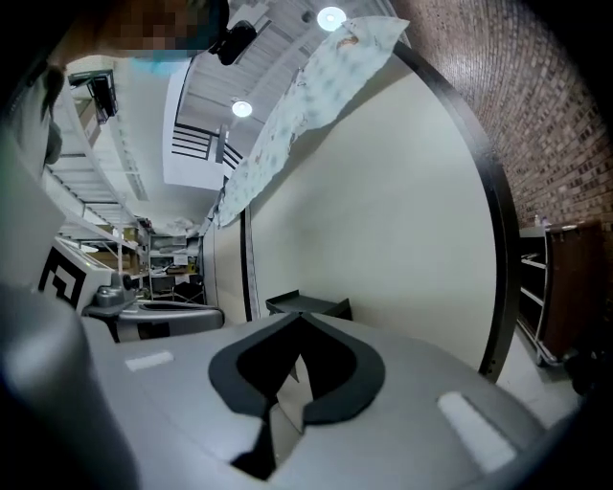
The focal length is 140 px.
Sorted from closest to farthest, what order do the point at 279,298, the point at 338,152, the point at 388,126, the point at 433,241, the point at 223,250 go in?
the point at 433,241 → the point at 388,126 → the point at 338,152 → the point at 279,298 → the point at 223,250

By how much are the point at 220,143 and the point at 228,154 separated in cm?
31.9

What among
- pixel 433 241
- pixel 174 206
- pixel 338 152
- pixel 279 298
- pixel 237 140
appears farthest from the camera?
pixel 237 140

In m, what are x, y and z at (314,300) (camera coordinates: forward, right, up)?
(0.323, 0.024, -0.137)

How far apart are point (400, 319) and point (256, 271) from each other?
0.715 meters

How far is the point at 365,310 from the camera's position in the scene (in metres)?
0.224

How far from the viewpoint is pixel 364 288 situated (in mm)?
227

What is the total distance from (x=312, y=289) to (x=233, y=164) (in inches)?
135.33

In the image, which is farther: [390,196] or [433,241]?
[390,196]

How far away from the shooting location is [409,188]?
0.162 meters

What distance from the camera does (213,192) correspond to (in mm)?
2306

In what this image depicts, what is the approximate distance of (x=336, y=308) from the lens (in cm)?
23.2

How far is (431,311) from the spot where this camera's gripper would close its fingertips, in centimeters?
17.6

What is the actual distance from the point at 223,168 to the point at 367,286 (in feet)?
10.170

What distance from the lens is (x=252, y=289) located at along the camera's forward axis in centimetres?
80.0

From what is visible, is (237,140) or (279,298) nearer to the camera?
(279,298)

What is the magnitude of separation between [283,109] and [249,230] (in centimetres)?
63.0

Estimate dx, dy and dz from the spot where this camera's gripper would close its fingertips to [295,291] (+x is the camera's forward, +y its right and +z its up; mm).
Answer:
(283, -18, -83)

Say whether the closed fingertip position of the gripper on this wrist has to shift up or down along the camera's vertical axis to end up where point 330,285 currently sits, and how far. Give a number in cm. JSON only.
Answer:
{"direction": "down", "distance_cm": 3.8}

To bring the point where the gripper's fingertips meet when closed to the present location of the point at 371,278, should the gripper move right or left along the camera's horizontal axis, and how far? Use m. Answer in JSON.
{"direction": "right", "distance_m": 0.115}

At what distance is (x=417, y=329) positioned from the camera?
15.1cm

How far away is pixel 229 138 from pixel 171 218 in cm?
238.0

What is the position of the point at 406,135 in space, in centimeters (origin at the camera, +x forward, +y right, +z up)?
(15.1, 14.5, 15.3)

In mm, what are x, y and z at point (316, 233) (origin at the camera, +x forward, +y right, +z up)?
(329, 28, 20)

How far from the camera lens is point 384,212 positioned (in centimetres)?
19.6

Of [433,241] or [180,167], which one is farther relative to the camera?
[180,167]

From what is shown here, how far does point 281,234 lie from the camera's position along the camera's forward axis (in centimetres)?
48.7
